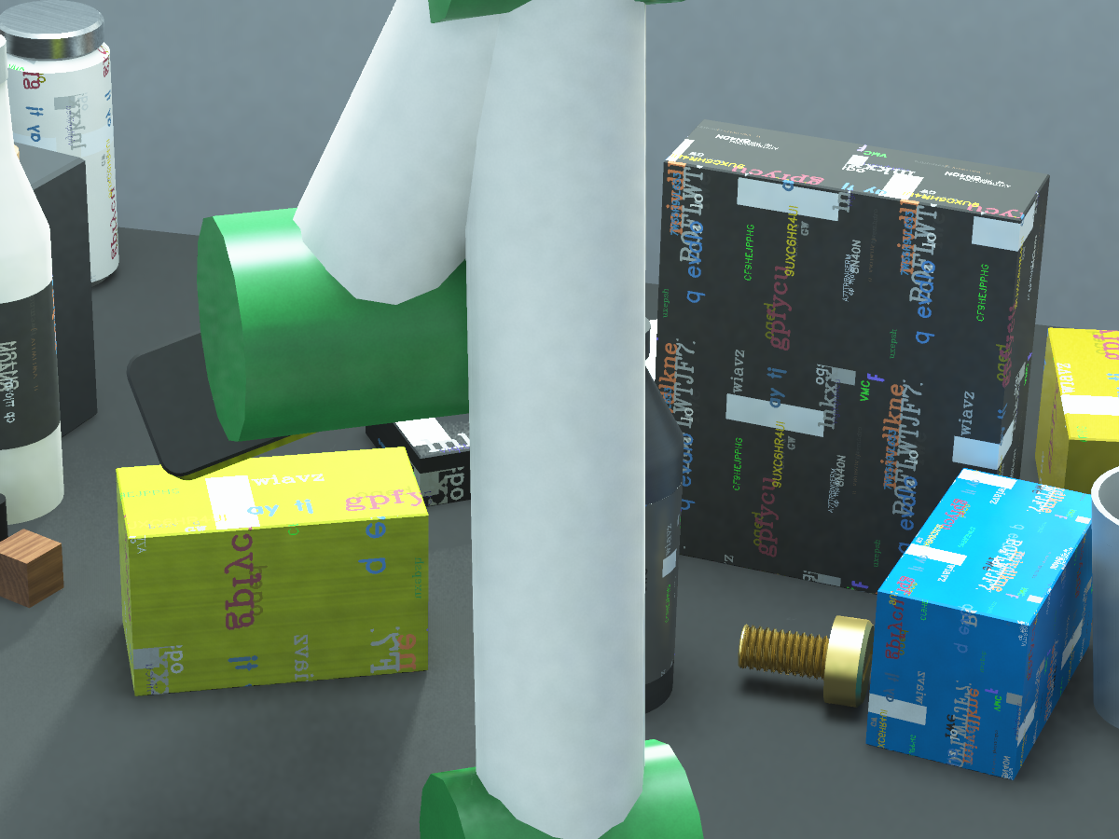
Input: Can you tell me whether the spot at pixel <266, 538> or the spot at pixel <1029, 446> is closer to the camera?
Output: The spot at pixel <266, 538>.
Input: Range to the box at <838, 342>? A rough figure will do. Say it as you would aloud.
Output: Five feet.
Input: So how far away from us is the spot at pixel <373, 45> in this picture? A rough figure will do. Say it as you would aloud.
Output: Seven feet.
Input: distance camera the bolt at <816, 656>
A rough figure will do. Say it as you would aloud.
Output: Five feet.
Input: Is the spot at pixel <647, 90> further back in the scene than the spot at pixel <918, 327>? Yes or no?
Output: Yes.
